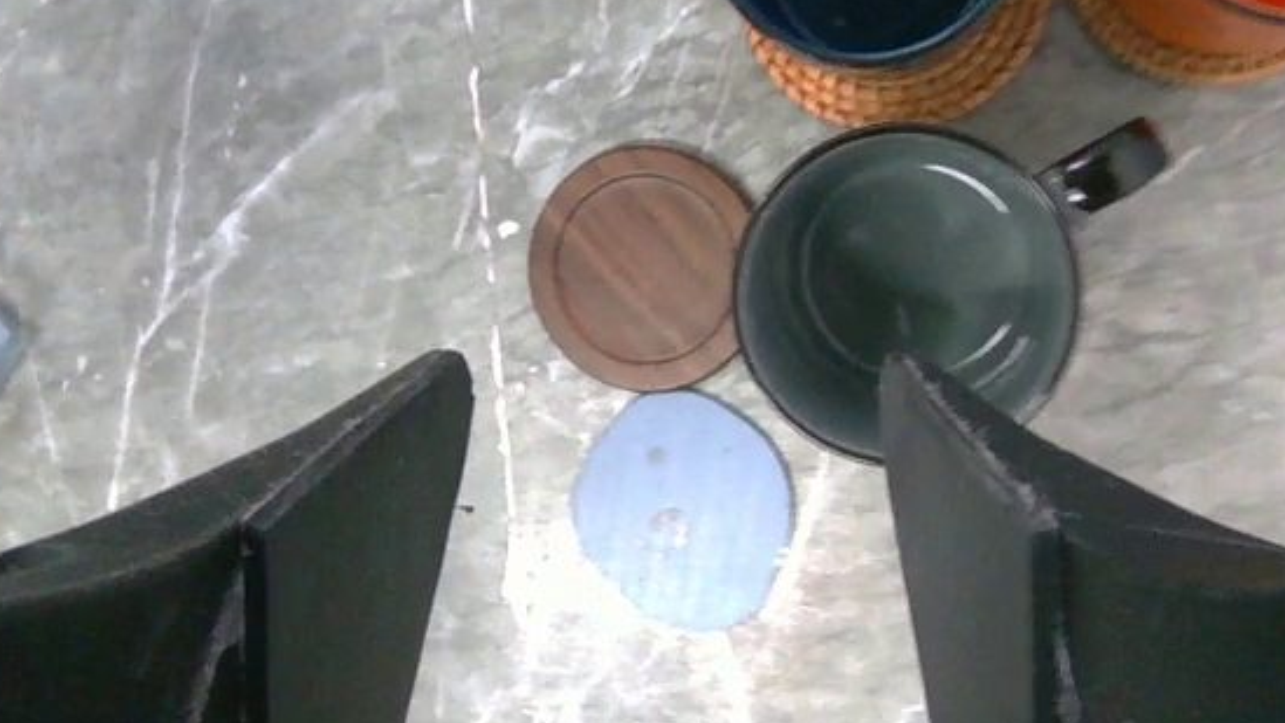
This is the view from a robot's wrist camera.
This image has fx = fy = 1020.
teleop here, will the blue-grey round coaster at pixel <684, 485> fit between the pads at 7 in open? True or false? True.
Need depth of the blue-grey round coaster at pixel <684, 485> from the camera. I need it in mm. Around 378 mm.
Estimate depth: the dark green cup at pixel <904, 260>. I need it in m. Around 0.338 m.
